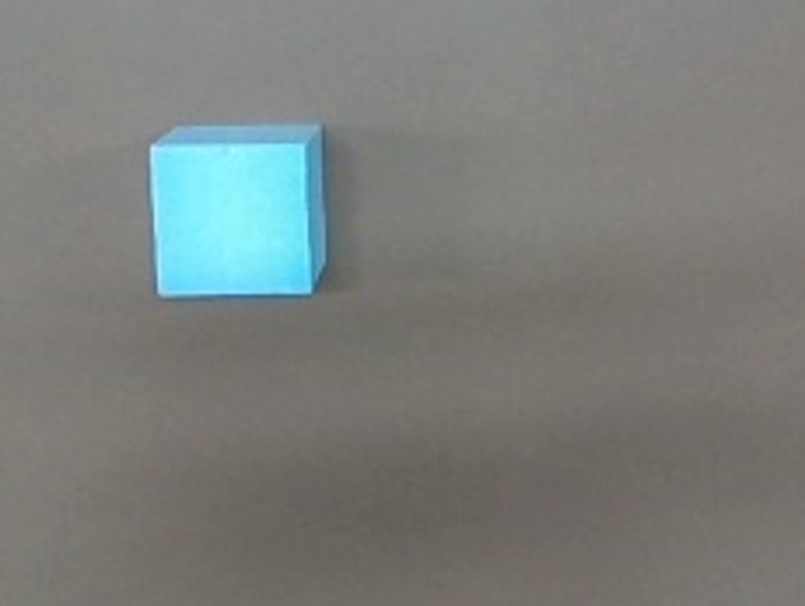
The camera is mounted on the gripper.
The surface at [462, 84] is 0.0 cm above the work surface.
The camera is 56.6 cm above the work surface.
